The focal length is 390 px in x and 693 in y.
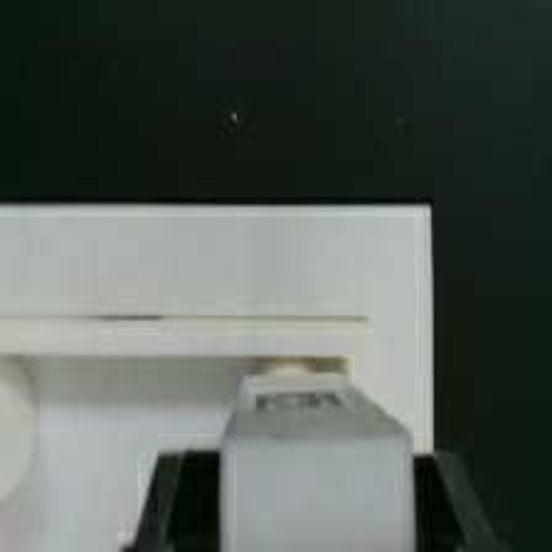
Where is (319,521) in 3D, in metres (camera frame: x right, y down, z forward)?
(0.006, 0.022, 0.062)

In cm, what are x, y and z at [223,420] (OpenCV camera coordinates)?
(-2.2, 3.2, 14.8)

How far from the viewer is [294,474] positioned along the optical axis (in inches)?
2.46

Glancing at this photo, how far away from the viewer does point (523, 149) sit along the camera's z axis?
15.2 centimetres

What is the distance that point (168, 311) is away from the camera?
123 mm

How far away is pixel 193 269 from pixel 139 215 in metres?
0.020

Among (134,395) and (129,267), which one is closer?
(129,267)

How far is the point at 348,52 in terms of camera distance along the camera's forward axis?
6.02 inches

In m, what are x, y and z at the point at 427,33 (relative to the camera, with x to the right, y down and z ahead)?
(0.058, -0.052, 0.153)

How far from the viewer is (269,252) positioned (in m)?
0.123

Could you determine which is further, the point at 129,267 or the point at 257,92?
the point at 257,92

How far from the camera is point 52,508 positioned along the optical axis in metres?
0.148

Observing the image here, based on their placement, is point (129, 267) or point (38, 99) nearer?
point (129, 267)

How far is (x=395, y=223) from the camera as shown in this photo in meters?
0.124

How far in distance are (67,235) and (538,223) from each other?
170 mm

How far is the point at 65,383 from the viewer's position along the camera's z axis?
0.485 ft

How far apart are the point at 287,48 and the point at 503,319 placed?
0.340 ft

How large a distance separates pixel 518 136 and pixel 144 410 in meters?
0.156

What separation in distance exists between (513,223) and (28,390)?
18.8cm

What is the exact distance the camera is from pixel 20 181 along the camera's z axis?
0.154m

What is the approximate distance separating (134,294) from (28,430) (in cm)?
5.8
